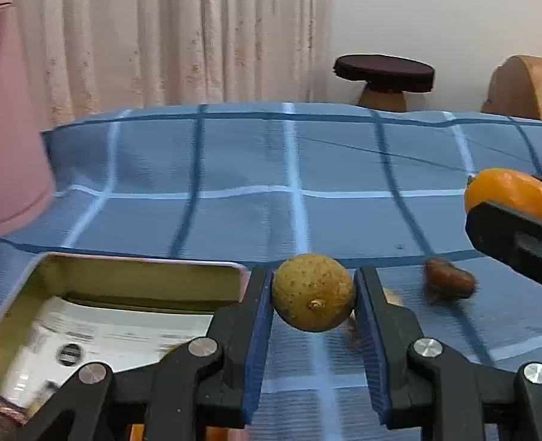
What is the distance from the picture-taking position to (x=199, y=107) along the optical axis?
1.405 ft

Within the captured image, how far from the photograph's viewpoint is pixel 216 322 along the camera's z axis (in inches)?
3.75

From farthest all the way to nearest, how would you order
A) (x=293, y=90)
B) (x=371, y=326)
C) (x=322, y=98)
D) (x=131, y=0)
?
(x=322, y=98) > (x=293, y=90) > (x=131, y=0) > (x=371, y=326)

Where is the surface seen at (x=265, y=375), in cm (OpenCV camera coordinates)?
(-0.5, 9.0, 20.2)

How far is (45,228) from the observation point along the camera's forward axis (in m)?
0.317

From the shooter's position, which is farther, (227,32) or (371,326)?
(227,32)

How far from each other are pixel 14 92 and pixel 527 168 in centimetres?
58.5

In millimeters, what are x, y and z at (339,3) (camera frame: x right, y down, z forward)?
(451, -1507, 2227)

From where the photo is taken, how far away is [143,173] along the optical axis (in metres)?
0.389

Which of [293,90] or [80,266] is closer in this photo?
[80,266]

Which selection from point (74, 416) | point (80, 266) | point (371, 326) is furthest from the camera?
point (80, 266)

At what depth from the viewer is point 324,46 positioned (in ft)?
7.657

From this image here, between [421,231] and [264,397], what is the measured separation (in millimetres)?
208

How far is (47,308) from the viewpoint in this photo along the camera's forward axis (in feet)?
0.734

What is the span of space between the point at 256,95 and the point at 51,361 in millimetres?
1835

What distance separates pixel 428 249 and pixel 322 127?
188 mm

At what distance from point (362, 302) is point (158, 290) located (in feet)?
0.547

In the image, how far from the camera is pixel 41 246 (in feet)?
0.963

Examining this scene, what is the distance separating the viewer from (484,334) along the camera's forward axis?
21.3 centimetres

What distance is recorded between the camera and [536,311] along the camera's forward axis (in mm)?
220

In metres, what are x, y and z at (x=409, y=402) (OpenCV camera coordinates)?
(0.028, 0.039, 0.067)

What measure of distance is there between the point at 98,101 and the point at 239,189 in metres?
0.971

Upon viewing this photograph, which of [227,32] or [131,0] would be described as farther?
[227,32]
